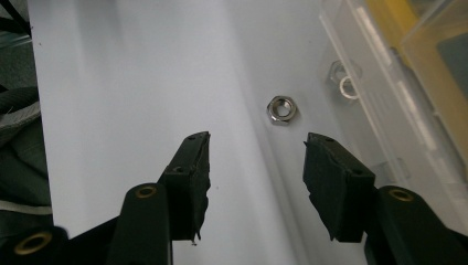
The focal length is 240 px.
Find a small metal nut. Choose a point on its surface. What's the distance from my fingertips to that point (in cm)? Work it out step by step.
Where the fingertips would meet: pixel (252, 146), depth ~ 11.2 cm
Small metal nut: pixel (282, 108), depth ~ 19.7 cm
Ahead = object depth - fingertip depth = 19.7 - 11.2 = 8.5 cm
Right of the fingertips ~ 3.1 cm
Down from the fingertips ~ -2.6 cm
Total distance = sqrt(ahead**2 + right**2 + down**2) = sqrt(8.5**2 + 3.1**2 + (-2.6)**2) = 9.4 cm
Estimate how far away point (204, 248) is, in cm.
17.6
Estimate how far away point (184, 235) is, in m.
0.077
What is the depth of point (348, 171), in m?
0.072
